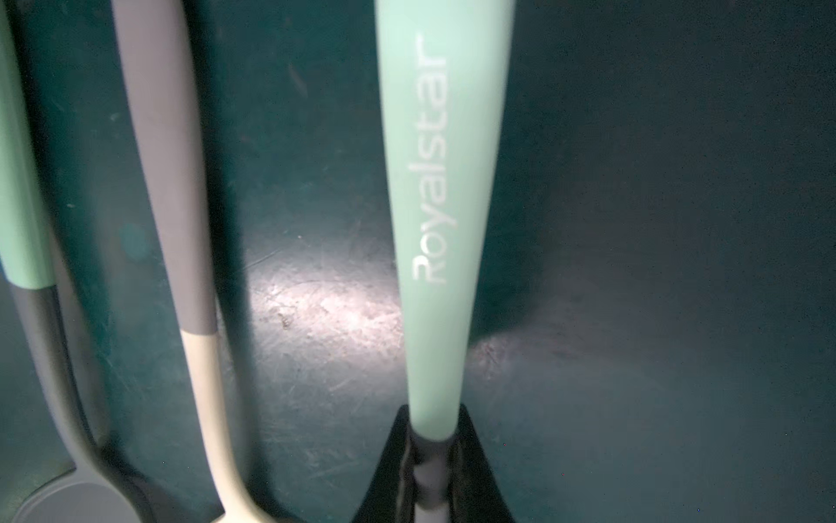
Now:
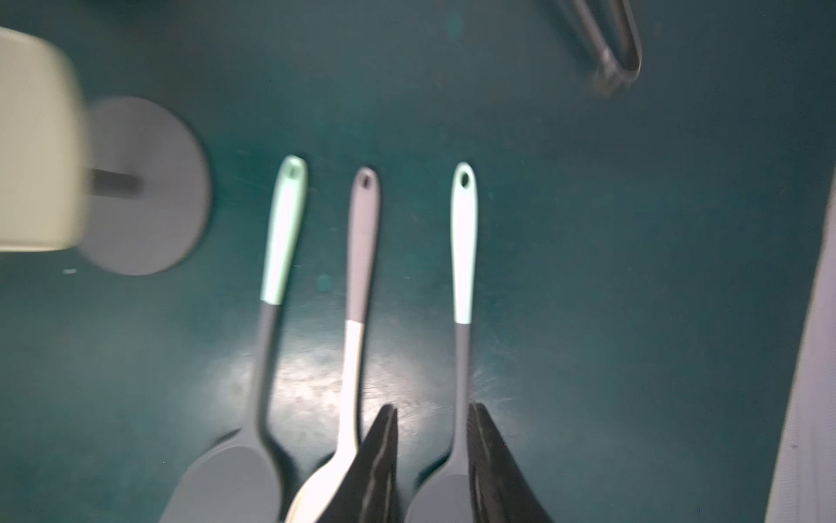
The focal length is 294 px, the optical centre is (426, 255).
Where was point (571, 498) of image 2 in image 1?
out of view
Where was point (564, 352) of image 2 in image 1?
[652, 412]
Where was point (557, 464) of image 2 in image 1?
out of view
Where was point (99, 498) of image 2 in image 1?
out of view
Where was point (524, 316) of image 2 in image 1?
[572, 335]
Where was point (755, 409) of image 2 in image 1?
out of view
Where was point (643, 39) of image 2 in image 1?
out of view
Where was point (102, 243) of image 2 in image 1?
out of view
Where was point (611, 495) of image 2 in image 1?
out of view
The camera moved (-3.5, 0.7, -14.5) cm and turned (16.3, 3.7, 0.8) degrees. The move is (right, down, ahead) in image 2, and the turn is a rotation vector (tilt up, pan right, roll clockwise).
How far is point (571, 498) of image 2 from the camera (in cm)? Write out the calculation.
Match in image 1: out of view, so can't triangulate
Depth by eye ≈ 24.1 cm
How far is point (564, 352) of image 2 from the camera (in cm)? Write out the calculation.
Match in image 1: (652, 412)
Lens distortion: small, but non-square pixels can throw off triangulation
Depth by eye ≈ 23.6 cm
